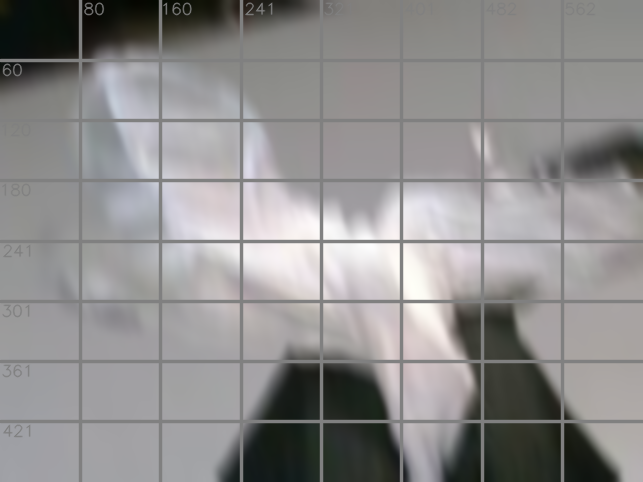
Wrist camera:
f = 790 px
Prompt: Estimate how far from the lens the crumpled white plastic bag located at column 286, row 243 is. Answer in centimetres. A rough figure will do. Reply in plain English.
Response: 9 centimetres or so.

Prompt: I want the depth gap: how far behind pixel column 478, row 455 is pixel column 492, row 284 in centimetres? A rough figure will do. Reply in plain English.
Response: Roughly 3 centimetres.

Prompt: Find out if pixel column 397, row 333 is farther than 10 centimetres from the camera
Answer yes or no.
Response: No.

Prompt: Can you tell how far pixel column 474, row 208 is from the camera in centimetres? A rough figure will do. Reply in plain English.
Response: 10 centimetres.

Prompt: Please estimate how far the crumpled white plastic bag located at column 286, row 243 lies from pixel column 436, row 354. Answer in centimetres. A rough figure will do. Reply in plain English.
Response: Roughly 2 centimetres.

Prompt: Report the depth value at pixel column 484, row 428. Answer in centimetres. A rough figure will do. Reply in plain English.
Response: 6 centimetres, roughly.

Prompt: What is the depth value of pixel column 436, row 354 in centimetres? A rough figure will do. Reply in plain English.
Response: Estimated at 7 centimetres.

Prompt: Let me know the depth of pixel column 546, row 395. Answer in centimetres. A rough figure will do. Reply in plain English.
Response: Estimated at 7 centimetres.

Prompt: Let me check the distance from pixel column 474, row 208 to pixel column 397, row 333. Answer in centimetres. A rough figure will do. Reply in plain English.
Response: Around 3 centimetres.

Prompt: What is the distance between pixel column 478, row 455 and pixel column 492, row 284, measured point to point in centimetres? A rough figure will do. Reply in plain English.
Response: It comes to 3 centimetres.

